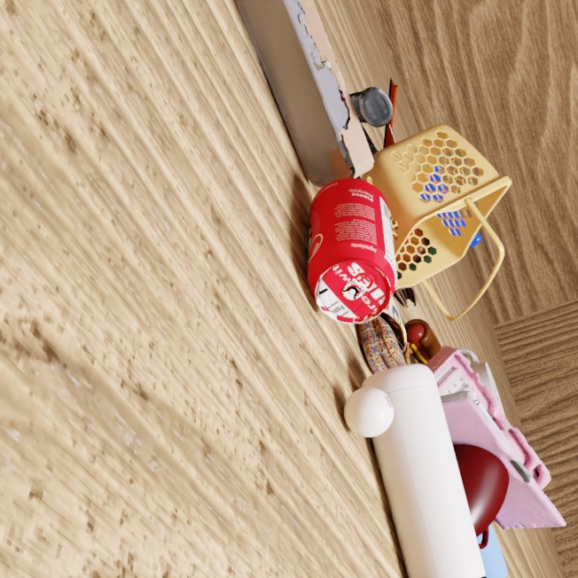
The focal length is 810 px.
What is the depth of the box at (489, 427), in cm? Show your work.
Opposite edges: (443, 346), (539, 527)
Actual size ≈ 22.9 cm
Size in the image = √((539 - 443)² + (527 - 346)²) = 205 px
Distance from the camera = focal length · actual size / size in the image = 810 · 22.9 / 205 = 90.5 cm
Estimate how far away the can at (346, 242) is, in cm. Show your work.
Opposite edges: (351, 178), (350, 323)
Actual size ≈ 12.7 cm
Size in the image = √((351 - 350)² + (323 - 178)²) = 145 px
Distance from the camera = focal length · actual size / size in the image = 810 · 12.7 / 145 = 70.9 cm
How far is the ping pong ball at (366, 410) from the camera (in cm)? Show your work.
Opposite edges: (369, 387), (369, 438)
Actual size ≈ 4.1 cm
Size in the image = 438 - 387 = 51 px
Distance from the camera = focal length · actual size / size in the image = 810 · 4.1 / 51 = 65.1 cm
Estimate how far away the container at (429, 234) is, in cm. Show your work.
Opposite edges: (446, 125), (448, 319)
Actual size ≈ 20.8 cm
Size in the image = √((448 - 446)² + (319 - 125)²) = 194 px
Distance from the camera = focal length · actual size / size in the image = 810 · 20.8 / 194 = 86.8 cm
